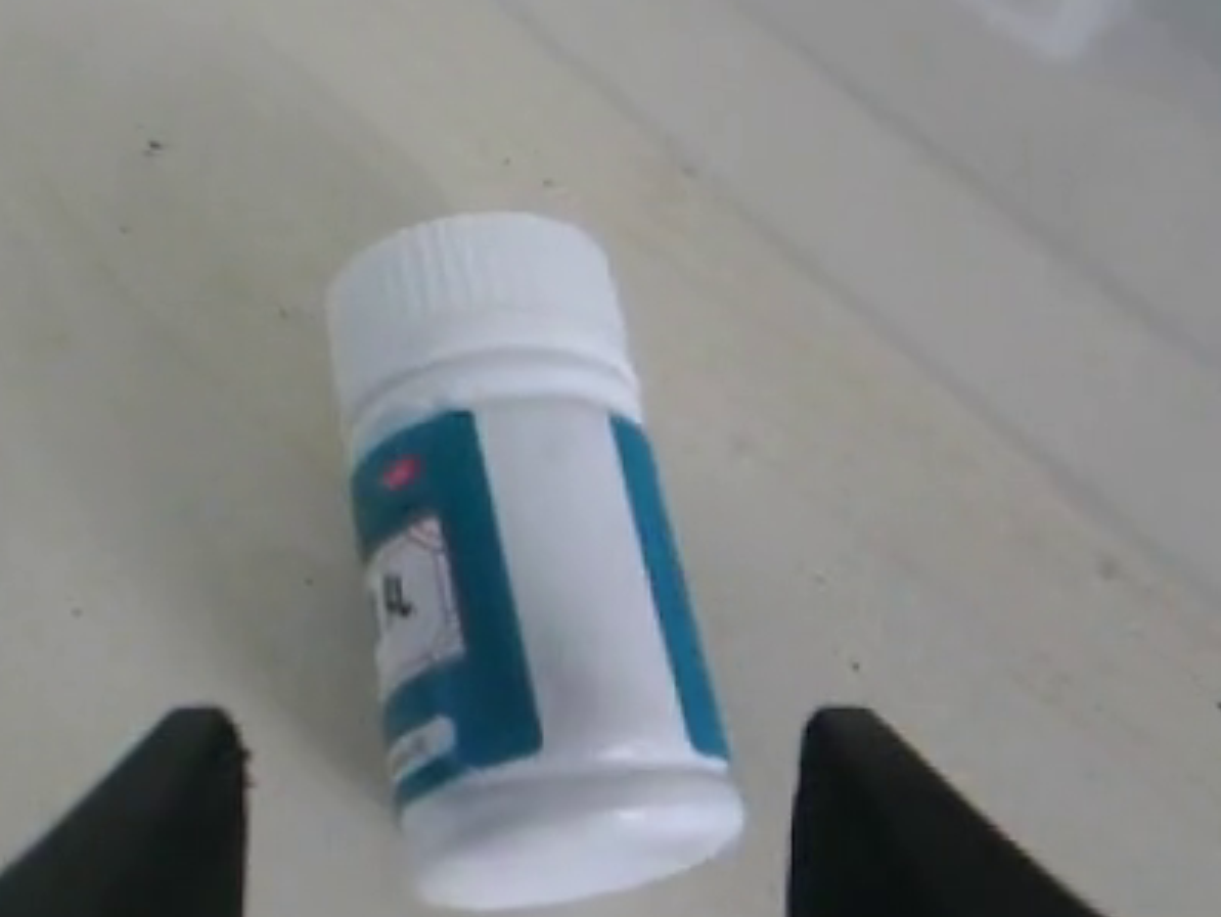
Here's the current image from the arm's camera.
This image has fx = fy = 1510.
**Can I get the width of the bottle (cm)? Round it.**
3cm

**longest dimension the bottle
Use cm. Round it.**
8cm

**Tell me the distance from the viewpoint to the bottle. Use cm. Round it.**
15cm

